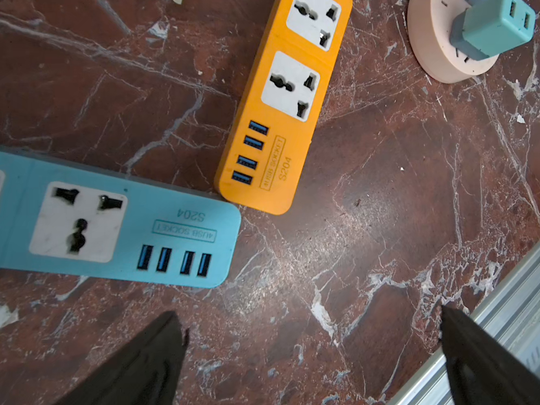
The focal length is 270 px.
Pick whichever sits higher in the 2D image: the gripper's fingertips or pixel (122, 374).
the gripper's fingertips

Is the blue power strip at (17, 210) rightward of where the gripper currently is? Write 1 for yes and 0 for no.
0

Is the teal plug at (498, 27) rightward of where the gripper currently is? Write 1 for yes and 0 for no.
1

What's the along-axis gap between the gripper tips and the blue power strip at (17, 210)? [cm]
4.4

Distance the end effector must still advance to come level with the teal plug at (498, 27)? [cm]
16.9

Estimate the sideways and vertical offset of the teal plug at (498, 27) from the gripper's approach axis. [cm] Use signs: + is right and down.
[14.3, -8.5]

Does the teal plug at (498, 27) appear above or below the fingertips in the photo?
above

